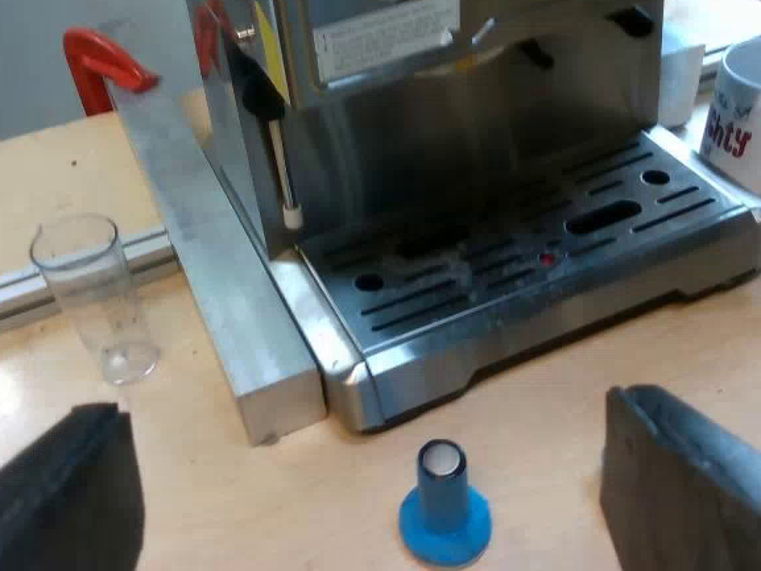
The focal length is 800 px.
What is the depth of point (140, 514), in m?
0.122
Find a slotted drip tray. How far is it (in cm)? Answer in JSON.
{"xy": [402, 277], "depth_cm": 51.4}
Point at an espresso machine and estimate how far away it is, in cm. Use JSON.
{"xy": [453, 182], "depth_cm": 57.2}
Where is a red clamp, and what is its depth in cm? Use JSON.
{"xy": [95, 57], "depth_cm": 75.8}
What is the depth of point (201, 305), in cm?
52.2
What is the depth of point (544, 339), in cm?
50.5
